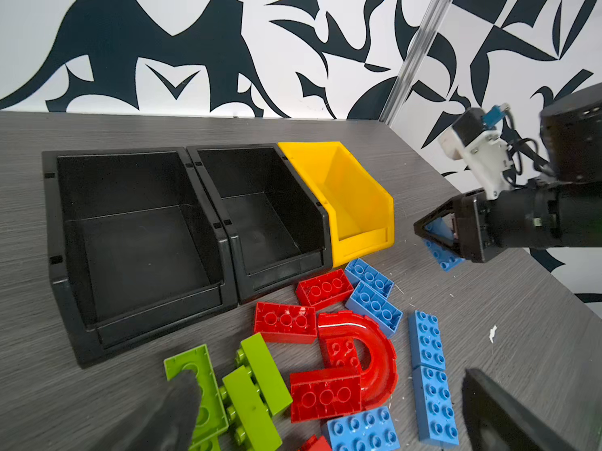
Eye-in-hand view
**Question:** In the displayed image, does the yellow bin at (x=352, y=197) lie down or up relative to the lime green legos? Answer in JSON.
**Answer:** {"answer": "up"}

**Question:** Taking the lime green legos as the fixed target, in which direction, right or left, must the black bins at (x=52, y=226) travel within the frame? Answer in JSON.
**Answer:** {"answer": "right"}

**Question:** Is my hand over to the right of the yellow bin at (x=352, y=197)? Answer in JSON.
**Answer:** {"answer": false}

**Question:** i'm wondering: would 30 millimetres forward leave the fingertips short of the lime green legos? Answer in JSON.
**Answer:** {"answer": true}

**Question:** Direction in the image for moving the lime green legos to the black bins at (x=52, y=226)? Answer up or down. Answer in JSON.
**Answer:** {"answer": "up"}

